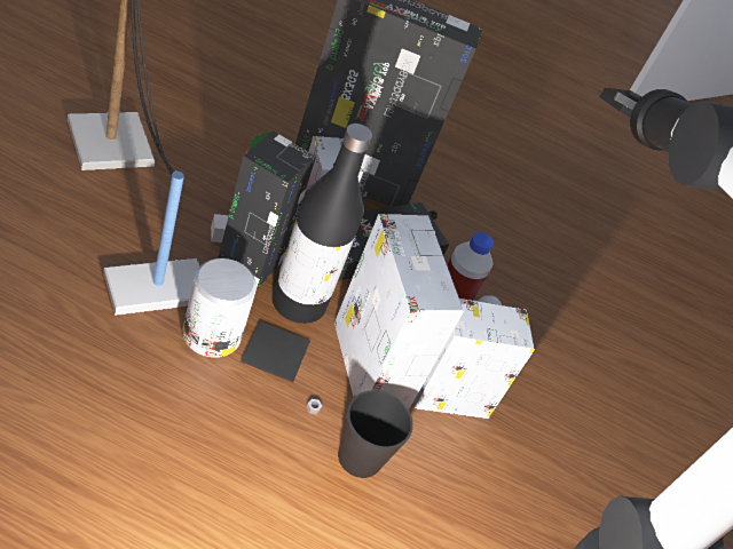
[request] please estimate depth for the box located at <388, 87>
(in mm) A rough figure will do. Just the number.
[reply] 1313
[request] What's the length of the vector from the spot at pixel <679, 175> to the bottle located at <323, 233>? (in mm) A rough figure will do. Just the number.
[reply] 409
[request] Report the depth value at the bottle located at <323, 233>. (in mm) A rough figure will do. Just the number.
[reply] 1131
[request] The can located at <219, 307> vs the spot at pixel <272, 71>, which is nearer the lens?
[reply] can located at <219, 307>
[request] What's the z-distance of the spot at pixel <486, 408> from the camera? (in mm) A rough figure will do. Just the number.
[reply] 1216
[request] What depth would a depth sensor at the camera report for the spot at pixel <679, 175>? (in mm) A rough figure will do. Just the number.
[reply] 1026
[request] If I'm looking through this camera, how far away is the spot at pixel <249, 239>? (in mm) A rough figure will do. Just the number.
[reply] 1217
